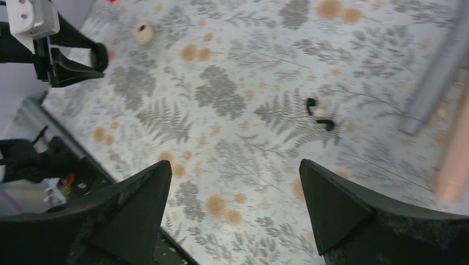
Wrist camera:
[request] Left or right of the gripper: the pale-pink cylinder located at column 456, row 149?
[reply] right
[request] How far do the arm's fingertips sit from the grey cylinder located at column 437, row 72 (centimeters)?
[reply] 34.7 cm
